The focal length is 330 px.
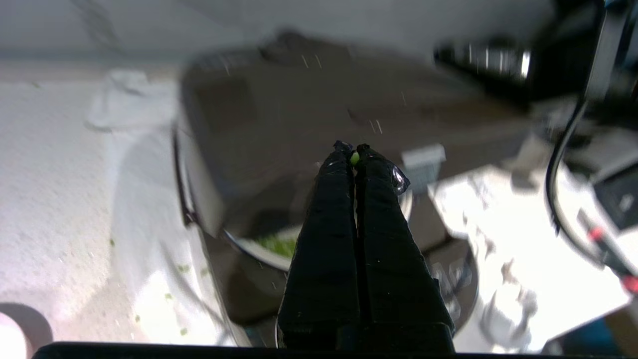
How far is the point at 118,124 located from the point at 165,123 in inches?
2.66

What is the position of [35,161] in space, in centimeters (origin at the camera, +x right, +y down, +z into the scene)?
(-40.4, -3.2, 46.1)

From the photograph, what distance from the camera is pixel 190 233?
467 mm

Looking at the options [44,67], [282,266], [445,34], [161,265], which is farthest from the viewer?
[445,34]

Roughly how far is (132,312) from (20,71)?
1.385 feet

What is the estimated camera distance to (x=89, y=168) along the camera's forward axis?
47.7cm

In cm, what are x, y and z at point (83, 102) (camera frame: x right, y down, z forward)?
(-38.2, -13.4, 52.7)

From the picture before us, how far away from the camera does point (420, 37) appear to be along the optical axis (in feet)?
2.269

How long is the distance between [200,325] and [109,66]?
1.476 feet

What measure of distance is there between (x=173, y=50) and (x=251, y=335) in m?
0.503

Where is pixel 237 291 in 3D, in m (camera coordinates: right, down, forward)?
(-0.072, 0.095, 0.289)

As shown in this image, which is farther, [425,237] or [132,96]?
[132,96]

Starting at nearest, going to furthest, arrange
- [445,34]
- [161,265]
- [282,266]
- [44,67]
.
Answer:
[282,266] → [161,265] → [44,67] → [445,34]

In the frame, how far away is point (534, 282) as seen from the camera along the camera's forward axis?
21.75 inches

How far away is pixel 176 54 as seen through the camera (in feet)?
1.861

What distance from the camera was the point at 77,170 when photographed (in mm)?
471

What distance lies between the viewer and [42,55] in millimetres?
503

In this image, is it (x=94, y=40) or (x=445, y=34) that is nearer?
(x=94, y=40)

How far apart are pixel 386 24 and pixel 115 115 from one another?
51.5 cm

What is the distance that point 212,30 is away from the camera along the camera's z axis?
54.7cm

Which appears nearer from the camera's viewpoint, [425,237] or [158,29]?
[425,237]

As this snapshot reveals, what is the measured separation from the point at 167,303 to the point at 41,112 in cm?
36.2

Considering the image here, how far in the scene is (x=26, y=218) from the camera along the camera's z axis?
422 mm
